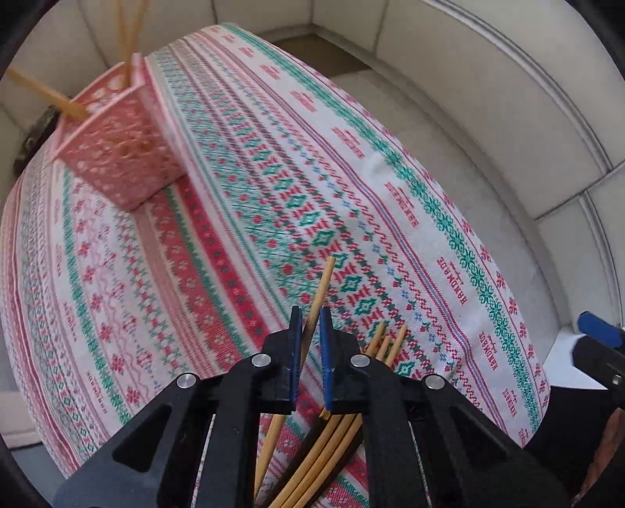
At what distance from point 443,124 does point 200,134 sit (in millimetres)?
740

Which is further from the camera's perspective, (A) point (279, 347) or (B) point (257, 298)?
(B) point (257, 298)

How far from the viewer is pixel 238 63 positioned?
223mm

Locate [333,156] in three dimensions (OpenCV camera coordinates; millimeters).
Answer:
(17, -83, 187)

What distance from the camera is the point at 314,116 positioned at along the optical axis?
0.201 m

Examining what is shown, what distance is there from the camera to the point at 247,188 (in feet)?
0.575

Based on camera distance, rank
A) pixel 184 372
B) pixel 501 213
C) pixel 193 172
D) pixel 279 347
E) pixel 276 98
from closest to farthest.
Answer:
pixel 279 347
pixel 184 372
pixel 193 172
pixel 276 98
pixel 501 213

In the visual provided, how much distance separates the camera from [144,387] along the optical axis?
0.126m

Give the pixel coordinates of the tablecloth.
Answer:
[241, 203]

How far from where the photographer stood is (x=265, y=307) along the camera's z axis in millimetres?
152

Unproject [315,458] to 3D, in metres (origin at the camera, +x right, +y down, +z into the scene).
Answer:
(0.002, 0.137, 0.120)

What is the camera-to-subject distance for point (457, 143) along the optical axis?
2.015ft

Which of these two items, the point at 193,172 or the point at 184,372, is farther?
the point at 193,172

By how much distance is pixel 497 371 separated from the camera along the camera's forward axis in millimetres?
144

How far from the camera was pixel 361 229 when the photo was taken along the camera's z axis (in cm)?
17.0

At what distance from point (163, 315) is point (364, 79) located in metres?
0.906

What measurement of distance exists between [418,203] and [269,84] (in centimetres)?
20.1

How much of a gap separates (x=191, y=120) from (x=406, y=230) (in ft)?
0.748
